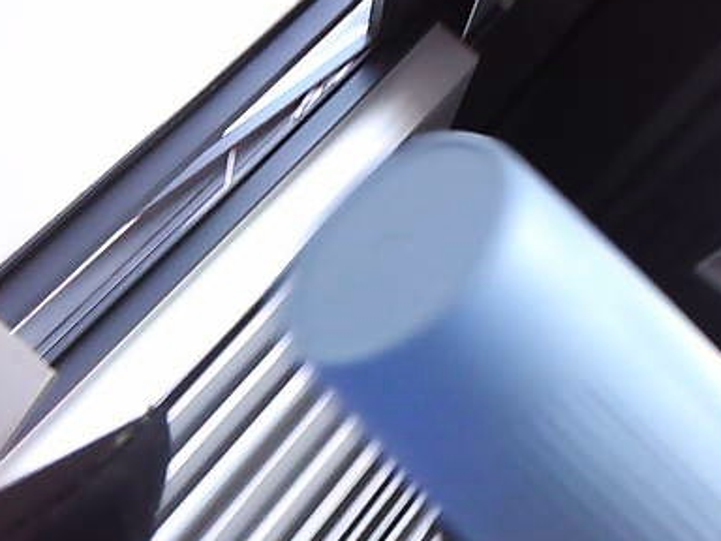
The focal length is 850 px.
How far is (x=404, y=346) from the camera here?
0.549ft

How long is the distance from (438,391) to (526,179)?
0.05 meters

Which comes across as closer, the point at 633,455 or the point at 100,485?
the point at 100,485

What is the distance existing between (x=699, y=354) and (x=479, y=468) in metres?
0.06

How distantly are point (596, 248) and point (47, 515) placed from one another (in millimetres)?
121

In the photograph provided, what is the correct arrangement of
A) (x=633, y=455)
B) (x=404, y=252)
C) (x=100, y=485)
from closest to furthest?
(x=100, y=485)
(x=633, y=455)
(x=404, y=252)

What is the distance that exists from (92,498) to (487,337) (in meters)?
0.08

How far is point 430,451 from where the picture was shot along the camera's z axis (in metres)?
0.18

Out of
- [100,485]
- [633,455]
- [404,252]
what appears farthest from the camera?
[404,252]

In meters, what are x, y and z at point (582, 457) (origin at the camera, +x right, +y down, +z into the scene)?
(0.044, 0.037, 0.164)

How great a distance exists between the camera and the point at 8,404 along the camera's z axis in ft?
3.12

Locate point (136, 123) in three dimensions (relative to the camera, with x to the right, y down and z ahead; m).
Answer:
(-0.384, -0.256, 1.530)

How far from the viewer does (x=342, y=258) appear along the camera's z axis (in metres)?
0.20

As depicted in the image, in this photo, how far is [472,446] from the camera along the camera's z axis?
0.560 feet

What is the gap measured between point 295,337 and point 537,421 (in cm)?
5.8

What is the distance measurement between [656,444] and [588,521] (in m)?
0.02

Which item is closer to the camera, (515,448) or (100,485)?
(100,485)

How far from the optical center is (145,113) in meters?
1.54

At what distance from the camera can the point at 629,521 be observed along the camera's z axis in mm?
165

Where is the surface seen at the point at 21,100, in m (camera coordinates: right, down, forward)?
(-0.447, -0.227, 1.197)

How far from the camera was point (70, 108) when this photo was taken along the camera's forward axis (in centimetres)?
131.0

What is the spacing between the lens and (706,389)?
0.18 metres
